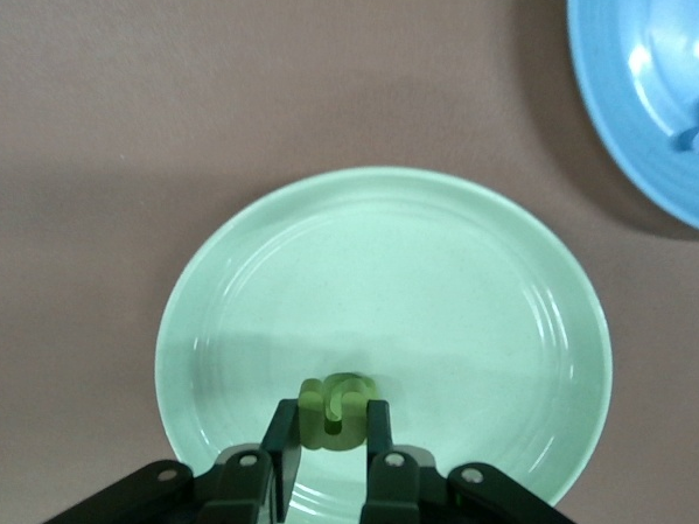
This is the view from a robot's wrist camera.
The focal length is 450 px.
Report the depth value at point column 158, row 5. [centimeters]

18.5

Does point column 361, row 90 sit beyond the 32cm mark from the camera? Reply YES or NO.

NO.

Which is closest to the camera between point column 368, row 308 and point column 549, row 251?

point column 549, row 251

